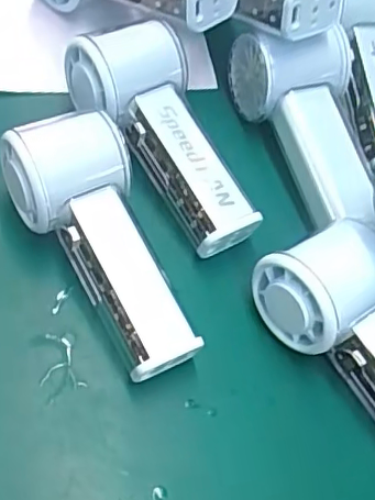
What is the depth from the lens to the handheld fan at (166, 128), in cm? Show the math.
Edge pixels: (104, 33), (210, 257)
Actual span parallel to the image plane ≈ 14.7 cm
Span in the image = sqrt((210 - 104)^2 + (257 - 33)^2) = 248 px
Focal length ≈ 620 px
Distance = focal length * actual span / span in the image = 620 * 14.7 / 248 = 36.8 cm
